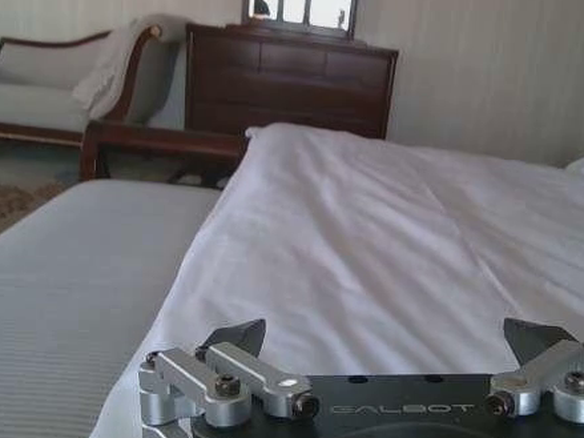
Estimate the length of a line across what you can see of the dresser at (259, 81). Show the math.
Physical size ≈ 114.8 cm
Opposite edges: (187, 78), (391, 87)
Size in pixels = √((391 − 187)² + (87 − 78)²) = 204 px
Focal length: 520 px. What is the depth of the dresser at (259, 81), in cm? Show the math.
Depth = focal length × physical size / size in pixels = 520 × 114.8 / 204 = 292.6 cm
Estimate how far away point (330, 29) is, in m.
3.304
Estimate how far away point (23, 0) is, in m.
3.134
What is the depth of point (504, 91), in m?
3.550
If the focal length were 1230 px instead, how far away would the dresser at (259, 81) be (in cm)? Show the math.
Depth = focal length × physical size / size in pixels = 1230 × 114.8 / 204 = 692.2 cm
